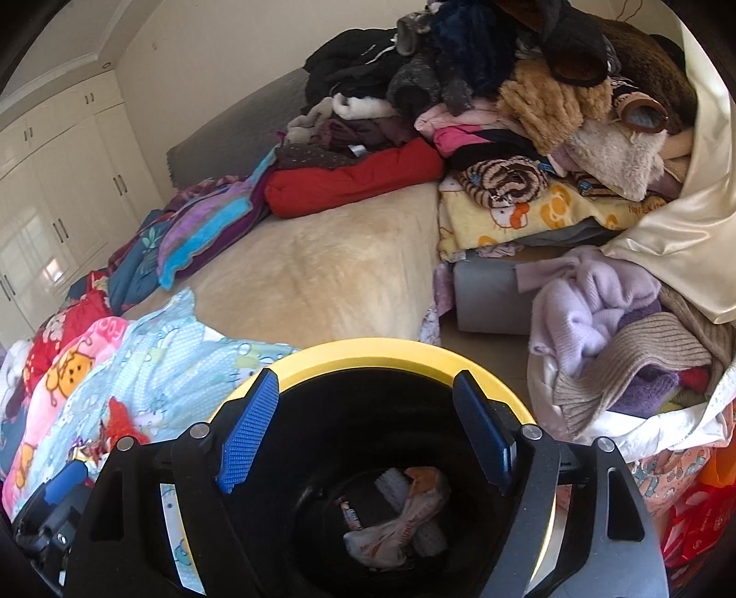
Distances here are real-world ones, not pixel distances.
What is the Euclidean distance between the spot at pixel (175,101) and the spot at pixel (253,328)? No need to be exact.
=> 250 cm
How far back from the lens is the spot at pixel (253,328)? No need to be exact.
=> 39 cm
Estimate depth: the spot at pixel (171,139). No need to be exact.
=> 178 cm
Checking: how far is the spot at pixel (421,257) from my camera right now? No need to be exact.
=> 64 cm
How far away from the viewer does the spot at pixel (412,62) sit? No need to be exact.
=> 53 cm
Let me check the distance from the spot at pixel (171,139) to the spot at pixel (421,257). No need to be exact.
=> 259 cm
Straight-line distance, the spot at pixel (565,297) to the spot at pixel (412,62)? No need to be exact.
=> 66 cm
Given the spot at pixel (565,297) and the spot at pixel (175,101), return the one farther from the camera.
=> the spot at pixel (175,101)
